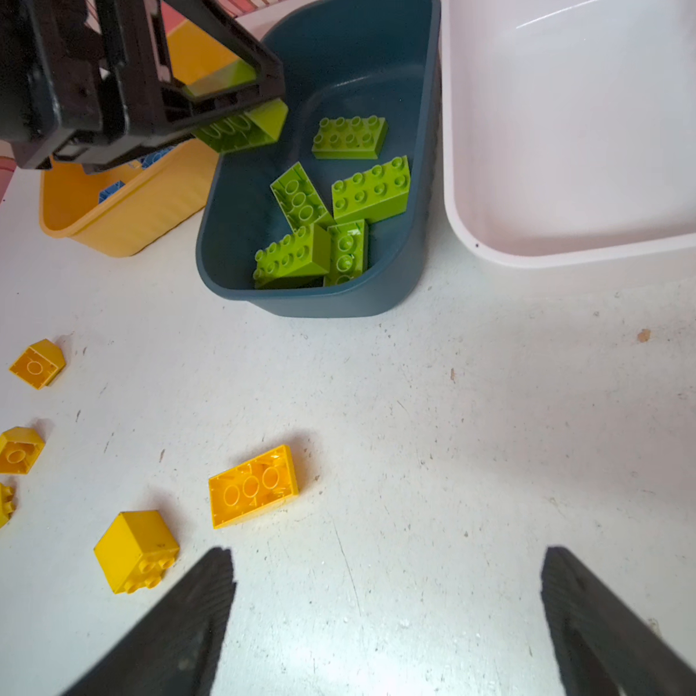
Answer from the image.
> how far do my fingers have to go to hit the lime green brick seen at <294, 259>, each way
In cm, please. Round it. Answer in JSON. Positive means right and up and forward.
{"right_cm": -6, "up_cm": 1, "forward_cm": 22}
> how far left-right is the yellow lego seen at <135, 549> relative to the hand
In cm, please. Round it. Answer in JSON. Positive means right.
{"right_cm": -16}
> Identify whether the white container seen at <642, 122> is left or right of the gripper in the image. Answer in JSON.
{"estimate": "right"}
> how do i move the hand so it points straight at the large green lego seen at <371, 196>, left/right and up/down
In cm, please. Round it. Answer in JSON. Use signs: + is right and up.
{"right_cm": 0, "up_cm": 5}
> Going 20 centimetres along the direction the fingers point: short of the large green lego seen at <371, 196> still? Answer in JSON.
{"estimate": true}
